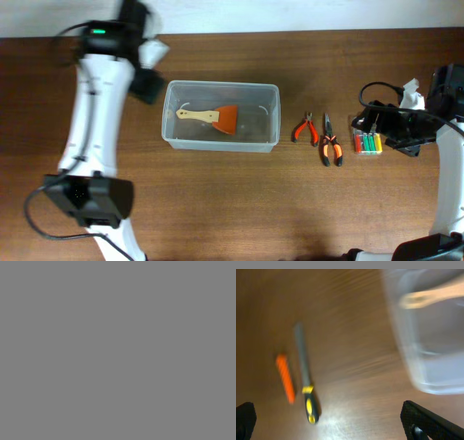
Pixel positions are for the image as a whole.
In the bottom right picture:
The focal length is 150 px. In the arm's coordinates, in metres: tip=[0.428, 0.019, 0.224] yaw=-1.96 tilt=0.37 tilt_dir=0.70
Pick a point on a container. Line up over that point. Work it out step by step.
Container: at (443, 373)
Going straight down, the gripper lands at: (368, 341)
Gap right in the image: about 0.138 m
Gap up in the image: about -0.050 m
Image right, in the arm's axes = (cos(yaw), sin(yaw)) = (cos(-1.96), sin(-1.96)) = (-0.379, -0.925)
Image up, in the arm's axes = (-sin(yaw), cos(yaw)) = (0.925, -0.379)
Move = gap right * image right + gap up * image up = 0.138 * (-0.379, -0.925) + (-0.050) * (0.925, -0.379) = (-0.099, -0.109) m
Target = tip + move = (0.428, 0.019) + (-0.099, -0.109) = (0.329, -0.090) m
Distance to move = sqrt((-0.099)^2 + (-0.109)^2) = 0.147 m
Already lined up (within 0.02 m)? 0.147 >= 0.02, so no
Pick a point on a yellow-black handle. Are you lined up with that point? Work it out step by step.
Yellow-black handle: at (310, 405)
Going straight down, the gripper lands at: (368, 341)
Gap right in the image: about -0.128 m
Gap up in the image: about -0.173 m
Image right, in the arm's axes = (cos(yaw), sin(yaw)) = (cos(-1.96), sin(-1.96)) = (-0.379, -0.925)
Image up, in the arm's axes = (-sin(yaw), cos(yaw)) = (0.925, -0.379)
Move = gap right * image right + gap up * image up = -0.128 * (-0.379, -0.925) + (-0.173) * (0.925, -0.379) = (-0.112, 0.184) m
Target = tip + move = (0.428, 0.019) + (-0.112, 0.184) = (0.316, 0.203) m
Distance to move = sqrt((-0.112)^2 + 0.184^2) = 0.215 m
Lined up (within 0.02 m)? 0.215 >= 0.02, so no
